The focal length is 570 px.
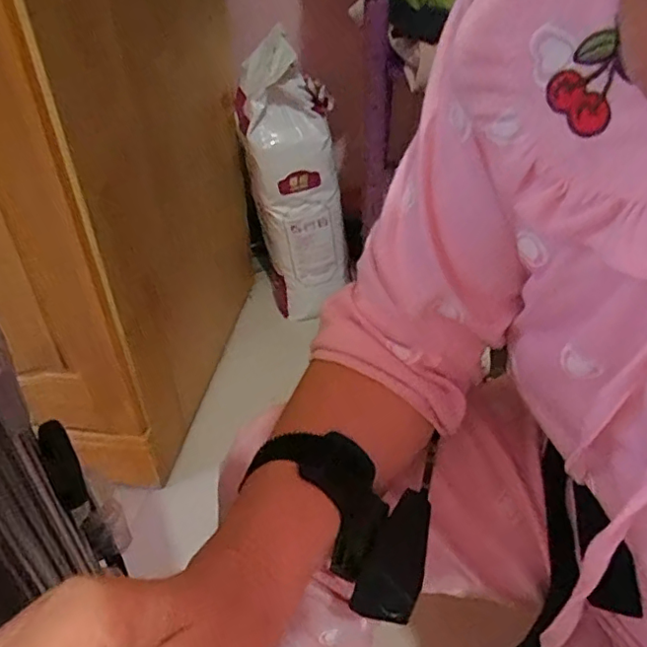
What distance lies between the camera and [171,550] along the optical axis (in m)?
0.92

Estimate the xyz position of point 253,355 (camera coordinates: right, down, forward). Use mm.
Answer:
(-145, 67, 1188)

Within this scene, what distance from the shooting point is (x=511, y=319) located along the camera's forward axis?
1.094ft

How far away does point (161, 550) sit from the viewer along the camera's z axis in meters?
0.91

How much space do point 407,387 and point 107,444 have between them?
25.18 inches

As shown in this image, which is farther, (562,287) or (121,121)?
(121,121)

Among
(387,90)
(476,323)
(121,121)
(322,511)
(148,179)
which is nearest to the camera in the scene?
(322,511)

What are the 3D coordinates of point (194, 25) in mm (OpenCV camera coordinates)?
(-214, -496, 946)

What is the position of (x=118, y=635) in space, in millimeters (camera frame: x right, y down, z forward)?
(-61, 92, 168)

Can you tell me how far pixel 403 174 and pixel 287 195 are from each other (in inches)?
29.15

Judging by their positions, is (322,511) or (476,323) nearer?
(322,511)

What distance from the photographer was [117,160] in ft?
3.20

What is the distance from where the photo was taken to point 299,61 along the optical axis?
95.1 cm

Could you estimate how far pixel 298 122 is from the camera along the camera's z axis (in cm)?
99.8

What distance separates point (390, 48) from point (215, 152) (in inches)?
23.68

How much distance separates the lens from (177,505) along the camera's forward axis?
3.066 feet

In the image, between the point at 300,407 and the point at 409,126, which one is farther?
the point at 409,126

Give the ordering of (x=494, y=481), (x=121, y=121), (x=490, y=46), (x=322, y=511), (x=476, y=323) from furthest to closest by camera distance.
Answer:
(x=121, y=121)
(x=494, y=481)
(x=476, y=323)
(x=322, y=511)
(x=490, y=46)

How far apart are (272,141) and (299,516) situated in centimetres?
85.4

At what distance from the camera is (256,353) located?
119.2 cm

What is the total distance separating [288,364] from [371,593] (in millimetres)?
934

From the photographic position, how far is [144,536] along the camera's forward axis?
0.89 m

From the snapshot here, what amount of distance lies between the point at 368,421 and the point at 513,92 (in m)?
0.20
